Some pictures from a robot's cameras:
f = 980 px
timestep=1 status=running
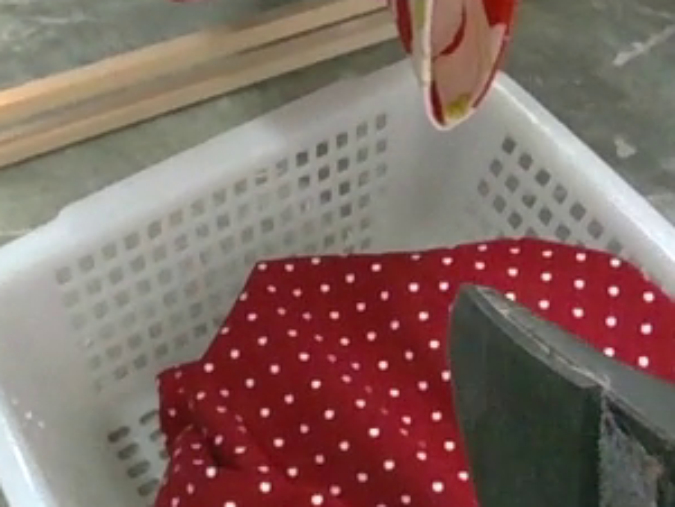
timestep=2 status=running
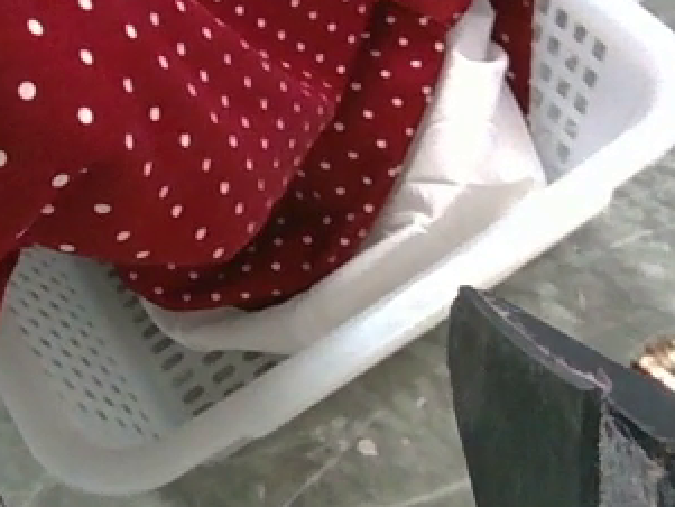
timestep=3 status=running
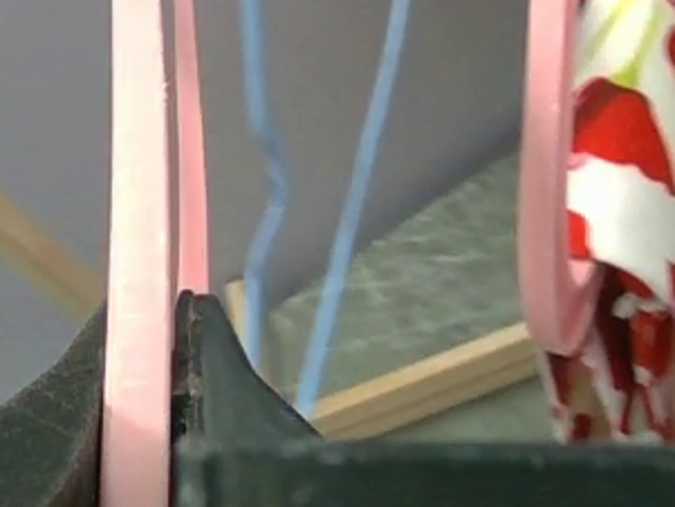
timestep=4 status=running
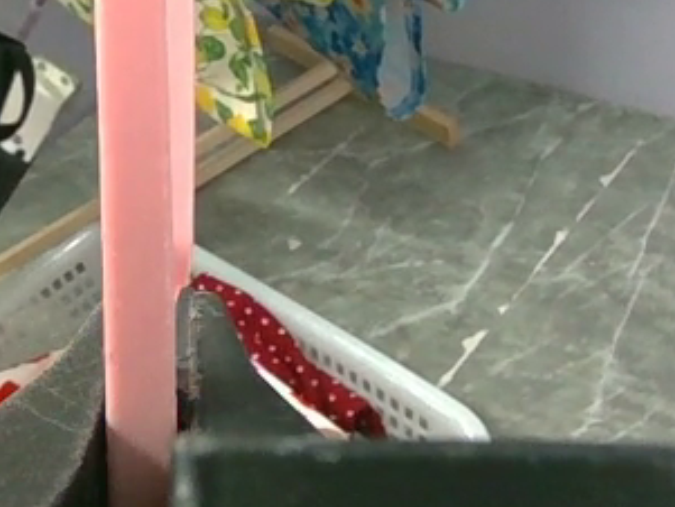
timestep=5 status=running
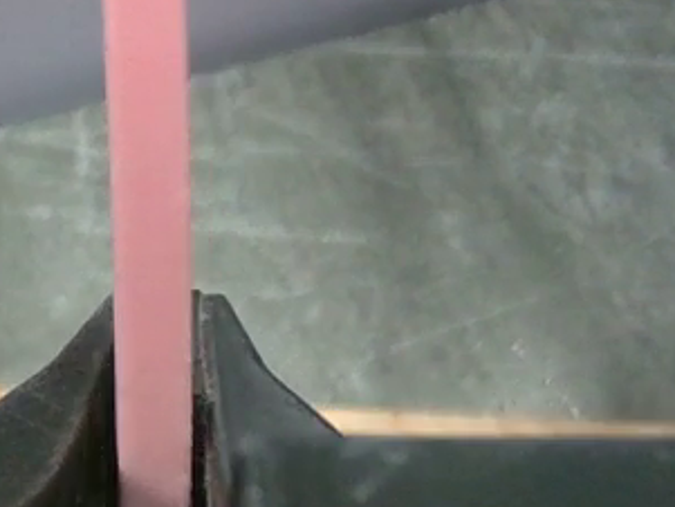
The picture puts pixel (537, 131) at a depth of 54.5 centimeters.
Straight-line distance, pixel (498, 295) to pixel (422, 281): 3.8 centimeters.
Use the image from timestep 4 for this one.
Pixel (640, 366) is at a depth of 66.9 centimeters.
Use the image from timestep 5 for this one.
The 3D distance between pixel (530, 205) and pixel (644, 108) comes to 9.0 centimeters.
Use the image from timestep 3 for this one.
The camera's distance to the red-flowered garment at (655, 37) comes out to 26.0 centimeters.
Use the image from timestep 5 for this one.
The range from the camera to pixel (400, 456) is 3.6 centimeters.
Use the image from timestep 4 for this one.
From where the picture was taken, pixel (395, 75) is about 74.2 centimeters away.
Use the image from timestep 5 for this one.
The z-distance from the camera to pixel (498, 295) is 50.2 centimeters.
